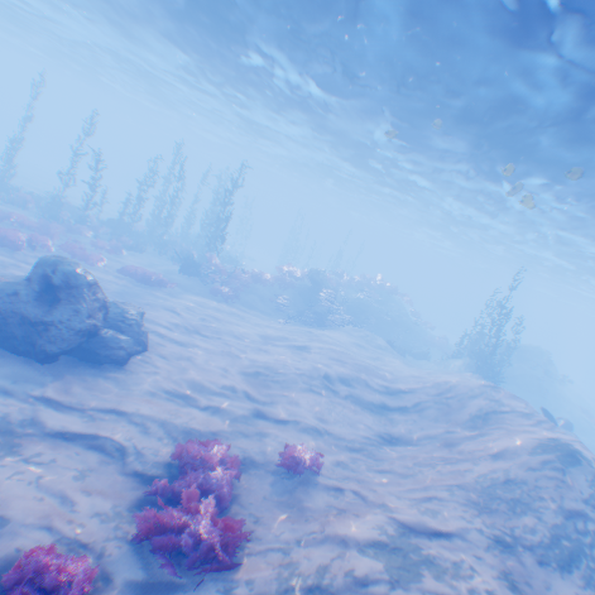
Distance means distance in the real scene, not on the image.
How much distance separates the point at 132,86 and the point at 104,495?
49254 millimetres

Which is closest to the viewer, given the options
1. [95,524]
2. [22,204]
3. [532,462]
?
[95,524]

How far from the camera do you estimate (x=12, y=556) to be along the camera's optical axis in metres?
5.71

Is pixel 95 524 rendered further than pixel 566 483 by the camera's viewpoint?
No

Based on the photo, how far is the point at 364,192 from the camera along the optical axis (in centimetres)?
4713

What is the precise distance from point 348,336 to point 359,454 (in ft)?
44.1

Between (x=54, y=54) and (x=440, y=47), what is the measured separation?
167 feet

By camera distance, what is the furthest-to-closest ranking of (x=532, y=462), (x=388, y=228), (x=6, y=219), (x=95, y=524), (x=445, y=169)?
(x=388, y=228) → (x=445, y=169) → (x=6, y=219) → (x=532, y=462) → (x=95, y=524)

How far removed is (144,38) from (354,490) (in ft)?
96.0

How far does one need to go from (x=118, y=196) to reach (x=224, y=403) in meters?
55.9

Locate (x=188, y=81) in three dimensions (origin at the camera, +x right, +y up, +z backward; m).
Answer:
(-8.22, 16.63, -32.51)

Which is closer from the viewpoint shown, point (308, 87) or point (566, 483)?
point (566, 483)

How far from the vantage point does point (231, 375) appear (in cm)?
1382

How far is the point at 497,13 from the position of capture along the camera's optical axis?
406 inches

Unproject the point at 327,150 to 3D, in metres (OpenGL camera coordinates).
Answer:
(2.71, 12.37, -34.50)

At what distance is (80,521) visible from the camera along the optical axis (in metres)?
6.60

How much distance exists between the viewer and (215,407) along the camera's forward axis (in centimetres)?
1140

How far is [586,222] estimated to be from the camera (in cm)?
2267

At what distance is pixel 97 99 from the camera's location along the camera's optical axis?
74.7 meters

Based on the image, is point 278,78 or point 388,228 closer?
point 278,78

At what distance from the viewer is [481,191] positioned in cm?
2596

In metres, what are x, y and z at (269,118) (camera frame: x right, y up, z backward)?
(-2.03, 14.01, -32.37)

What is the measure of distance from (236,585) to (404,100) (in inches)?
733
